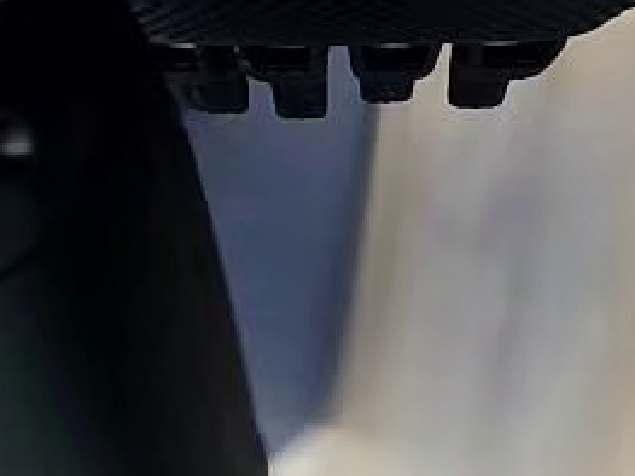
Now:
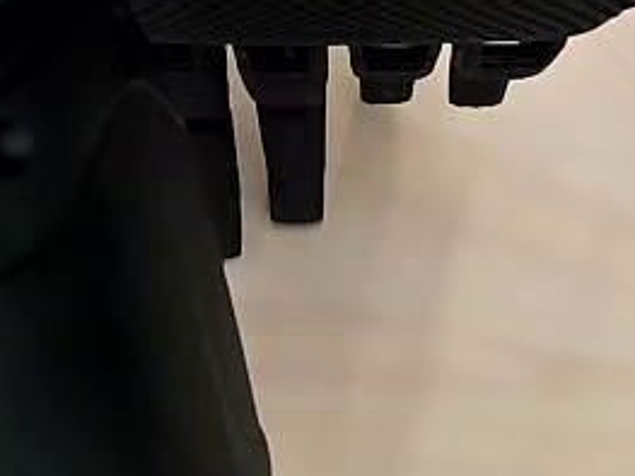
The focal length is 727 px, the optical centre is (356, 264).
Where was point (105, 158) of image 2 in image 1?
on the gripper
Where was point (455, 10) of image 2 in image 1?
on the gripper
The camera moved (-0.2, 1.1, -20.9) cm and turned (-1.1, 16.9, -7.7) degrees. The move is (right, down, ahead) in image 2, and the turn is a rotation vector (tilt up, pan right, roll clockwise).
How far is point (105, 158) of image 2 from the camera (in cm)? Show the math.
Same point in image 1: it moves with the camera, so can't triangulate
Estimated depth ≈ 5.2 cm
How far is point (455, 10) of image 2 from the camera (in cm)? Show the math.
Same point in image 1: it moves with the camera, so can't triangulate
Estimated depth ≈ 7.0 cm
